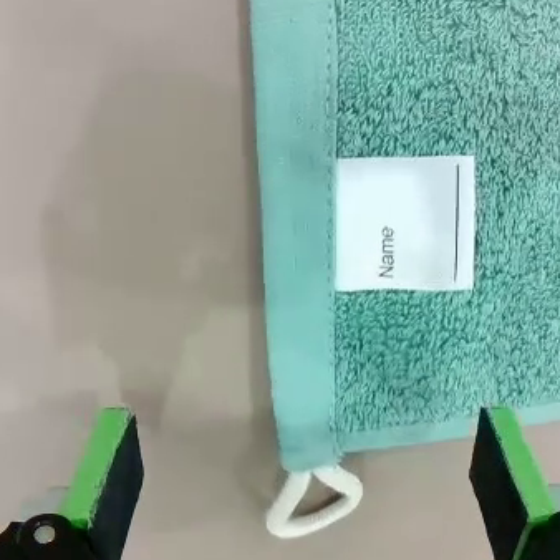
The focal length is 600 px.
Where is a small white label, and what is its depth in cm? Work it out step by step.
Position in the image: (403, 207)
Edges: (405, 158), (405, 289)
Size in the image = 289 - 158 = 131 px
Actual size: about 3.2 cm
Depth = focal length * actual size / size in the image = 600 * 3.2 / 131 = 14.7 cm
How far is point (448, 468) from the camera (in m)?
0.172
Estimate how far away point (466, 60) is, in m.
0.127
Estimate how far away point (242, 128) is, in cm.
12.8
